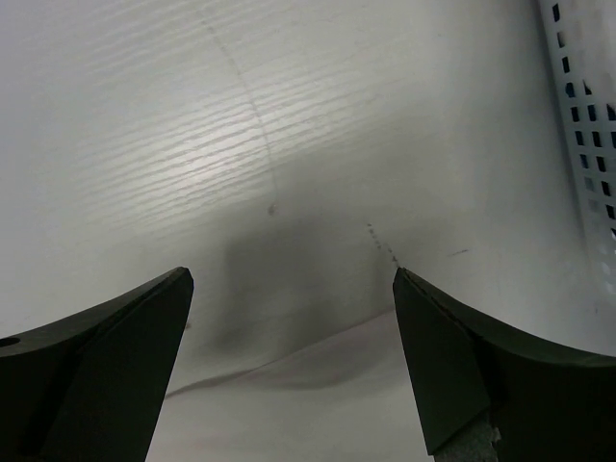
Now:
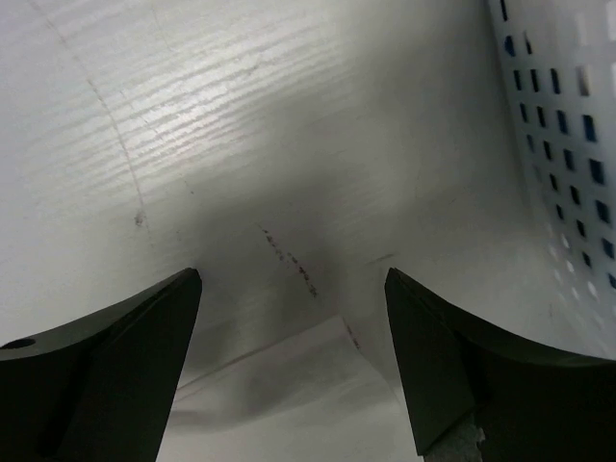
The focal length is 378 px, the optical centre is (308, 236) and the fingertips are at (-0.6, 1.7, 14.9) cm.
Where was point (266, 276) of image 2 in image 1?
[366, 262]
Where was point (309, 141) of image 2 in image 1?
[408, 156]
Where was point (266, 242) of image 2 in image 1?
[368, 233]
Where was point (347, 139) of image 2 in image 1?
[438, 155]
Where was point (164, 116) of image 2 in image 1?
[302, 131]
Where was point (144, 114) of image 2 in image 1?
[288, 128]
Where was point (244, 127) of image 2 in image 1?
[361, 142]
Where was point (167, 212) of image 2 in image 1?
[294, 205]
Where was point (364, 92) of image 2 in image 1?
[452, 121]
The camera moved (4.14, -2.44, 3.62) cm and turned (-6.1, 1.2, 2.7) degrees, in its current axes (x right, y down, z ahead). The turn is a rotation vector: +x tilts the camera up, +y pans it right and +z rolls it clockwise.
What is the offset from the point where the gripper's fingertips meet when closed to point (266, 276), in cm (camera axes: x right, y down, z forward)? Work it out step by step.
Match in image 1: (366, 262)
Lens distortion: small
With the camera's turn undone = (366, 262) rotated by (6.1, -1.2, -2.7) degrees = (358, 219)
Parallax in x = 358 − 266 = 92 px
Pixels from centre = 358 − 308 = 50 px
Depth = (focal length × move right − pixels from centre × move ahead) ÷ parallax = (378 × 4.14 − 50 × 3.62) ÷ 92 = (1564.92 − 181) ÷ 92 = 1383.92 ÷ 92 = 15.0 cm
Right of the camera = (x − centre x) × depth ÷ focal length = (266 − 308) × 15.0 ÷ 378 = -1.7 cm
Down from the camera = (y − centre y) × depth ÷ focal length = (276 − 236) × 15.0 ÷ 378 = 1.6 cm
Offset = (right, down, depth) − fingertips = (-1.7, 1.6, 15.0) − (-0.6, 1.7, 14.9) = (-1.1, -0.1, 0.1) cm
If I closed now, would that point be between the fingertips? yes
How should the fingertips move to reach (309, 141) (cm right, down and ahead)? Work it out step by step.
Match in image 1: (408, 156)
Lens distortion: small
With the camera's turn undone = (408, 156) rotated by (6.1, -1.2, -2.7) degrees = (397, 109)
Parallax in x = 397 − 309 = 88 px
Pixels from centre = 397 − 308 = 89 px
Depth = (focal length × move right − pixels from centre × move ahead) ÷ parallax = (378 × 4.14 − 89 × 3.62) ÷ 88 = (1564.92 − 322.18) ÷ 88 = 1242.74 ÷ 88 = 14.1 cm
Right of the camera = (x − centre x) × depth ÷ focal length = (309 − 308) × 14.1 ÷ 378 = 0.0 cm
Down from the camera = (y − centre y) × depth ÷ focal length = (141 − 236) × 14.1 ÷ 378 = -3.5 cm
Offset = (right, down, depth) − fingertips = (0.0, -3.5, 14.1) − (-0.6, 1.7, 14.9) = (0.6, -5.2, -0.8) cm
If I closed now, would that point be between the fingertips? no
